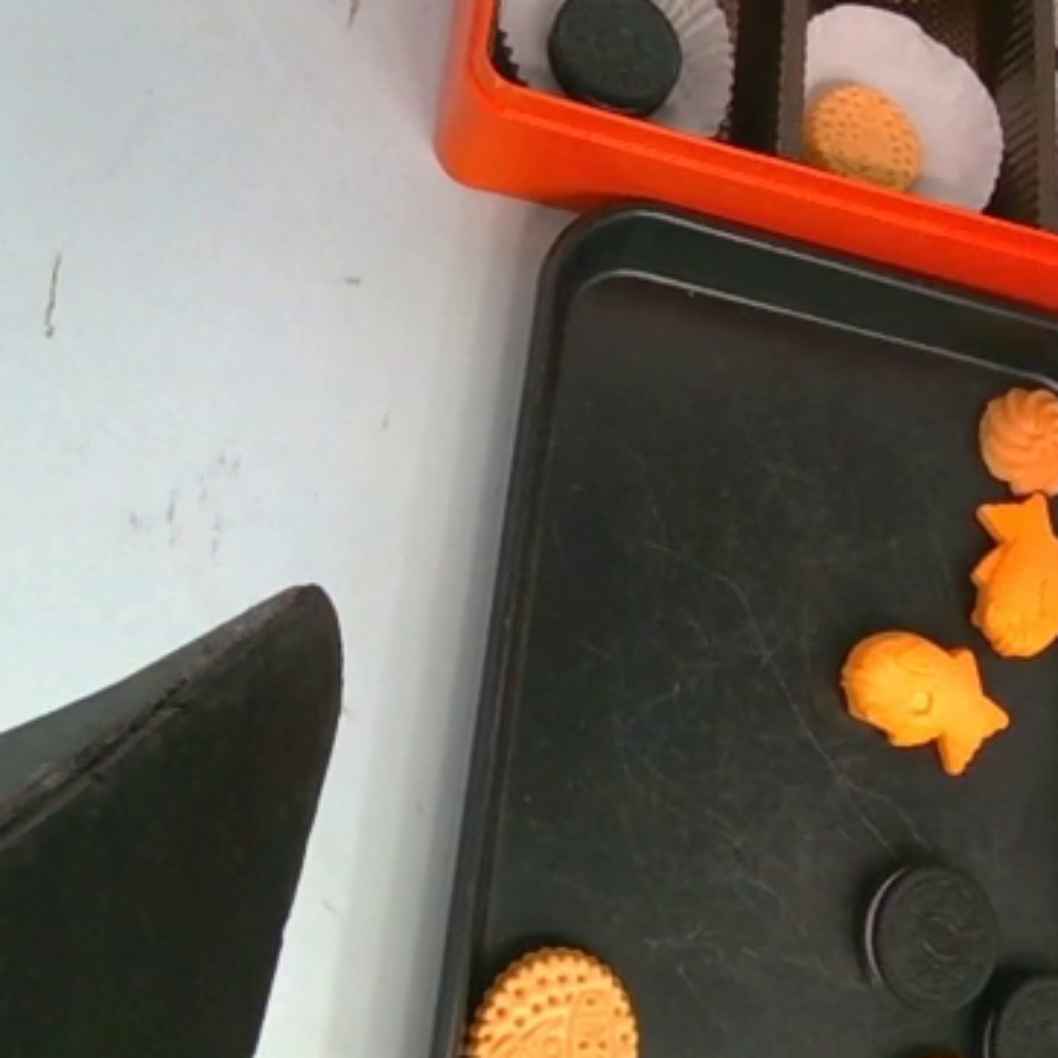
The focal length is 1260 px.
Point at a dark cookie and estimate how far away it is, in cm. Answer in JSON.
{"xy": [931, 913], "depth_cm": 40.7}
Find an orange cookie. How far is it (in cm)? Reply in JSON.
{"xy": [552, 1027], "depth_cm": 34.6}
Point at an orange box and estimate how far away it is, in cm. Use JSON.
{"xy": [543, 147], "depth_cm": 38.2}
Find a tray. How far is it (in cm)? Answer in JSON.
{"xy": [750, 482], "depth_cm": 42.5}
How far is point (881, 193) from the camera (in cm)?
40.5
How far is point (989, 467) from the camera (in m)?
0.462
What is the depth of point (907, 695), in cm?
41.0
